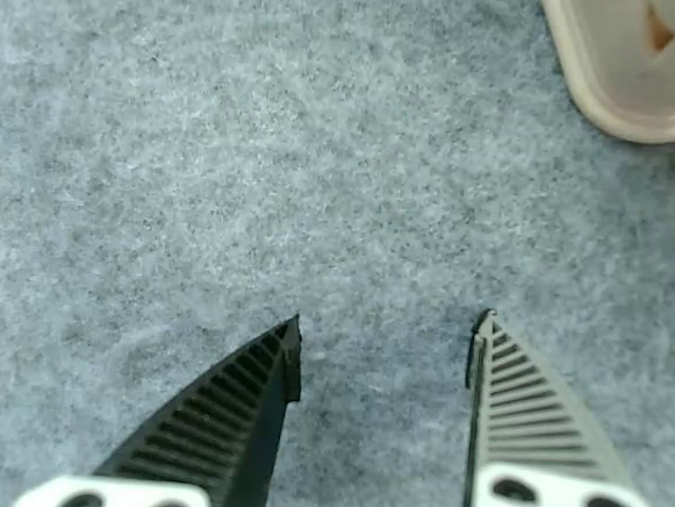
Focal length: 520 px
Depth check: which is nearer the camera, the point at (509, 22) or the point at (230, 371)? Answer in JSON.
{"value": "point at (230, 371)"}
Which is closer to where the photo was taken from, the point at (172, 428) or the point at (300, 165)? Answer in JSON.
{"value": "point at (172, 428)"}
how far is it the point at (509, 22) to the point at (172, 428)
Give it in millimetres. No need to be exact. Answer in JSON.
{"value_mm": 118}
